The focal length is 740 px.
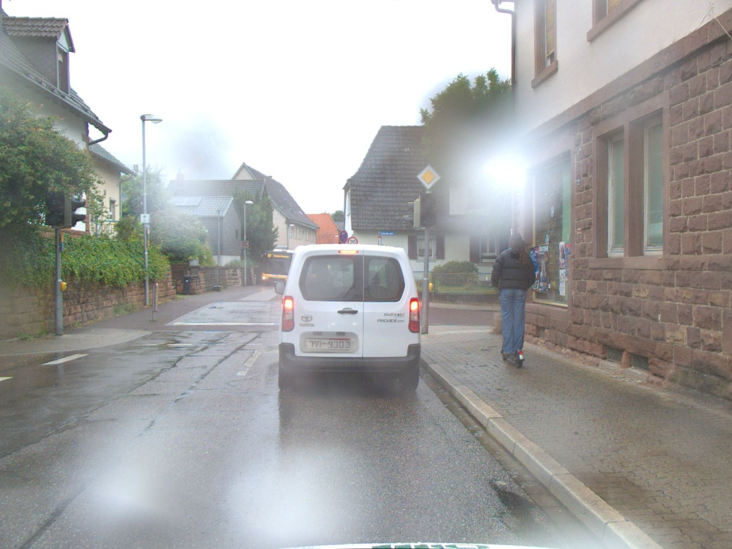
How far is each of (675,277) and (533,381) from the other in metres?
2.18

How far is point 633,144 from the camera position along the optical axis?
9255 mm

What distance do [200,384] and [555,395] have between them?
461 centimetres

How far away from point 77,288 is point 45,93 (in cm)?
570

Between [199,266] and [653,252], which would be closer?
[653,252]

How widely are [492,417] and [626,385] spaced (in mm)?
2172

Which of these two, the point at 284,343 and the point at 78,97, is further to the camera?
the point at 78,97

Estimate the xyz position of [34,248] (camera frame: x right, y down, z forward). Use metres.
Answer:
(-7.22, -0.54, 16.37)

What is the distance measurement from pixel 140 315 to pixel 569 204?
1431cm

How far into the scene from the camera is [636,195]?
30.5ft

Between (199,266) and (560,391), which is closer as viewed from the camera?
(560,391)

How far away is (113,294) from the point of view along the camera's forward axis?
22141mm

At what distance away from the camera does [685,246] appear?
7947mm

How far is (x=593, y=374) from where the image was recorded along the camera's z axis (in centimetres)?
956

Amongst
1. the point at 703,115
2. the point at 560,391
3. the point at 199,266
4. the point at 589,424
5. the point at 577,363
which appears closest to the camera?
the point at 589,424

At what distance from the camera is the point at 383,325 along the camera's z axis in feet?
28.9

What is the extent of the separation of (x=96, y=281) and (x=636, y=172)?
1562 cm

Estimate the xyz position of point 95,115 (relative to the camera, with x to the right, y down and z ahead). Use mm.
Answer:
(-9682, -5450, 26836)

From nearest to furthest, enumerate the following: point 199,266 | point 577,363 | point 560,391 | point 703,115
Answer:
point 703,115 → point 560,391 → point 577,363 → point 199,266

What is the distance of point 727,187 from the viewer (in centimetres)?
710

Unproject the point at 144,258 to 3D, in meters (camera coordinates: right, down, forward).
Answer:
(-7.68, -0.52, 25.93)

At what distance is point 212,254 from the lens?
48.4 m

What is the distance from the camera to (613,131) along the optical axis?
32.7ft
